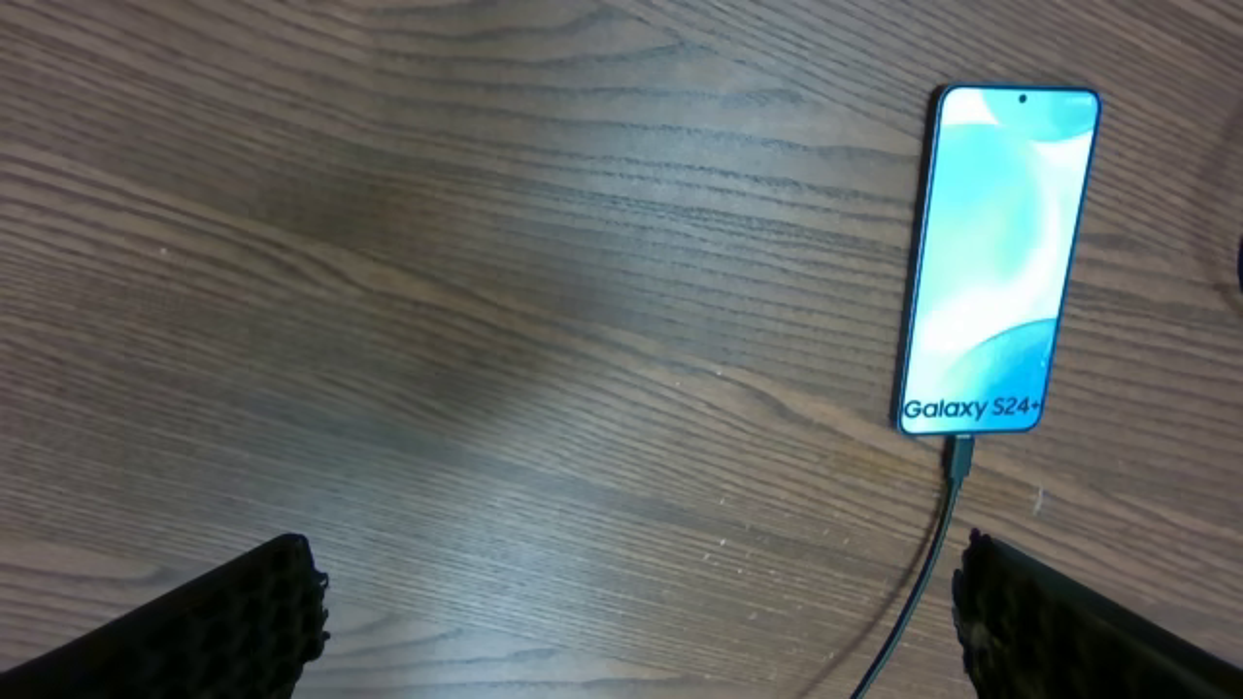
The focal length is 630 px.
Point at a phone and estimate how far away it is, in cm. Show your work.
Location: (1012, 146)
Edges: (974, 432), (1020, 86)
Apparent span = √((1020 − 974)² + (432 − 86)²) = 349 px
Actual span ≈ 15.7 cm
Depth = focal length × actual span ÷ apparent span = 630 × 15.7 ÷ 349 = 28.3 cm
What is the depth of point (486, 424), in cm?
28.1
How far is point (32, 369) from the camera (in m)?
0.25
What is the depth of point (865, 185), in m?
0.28
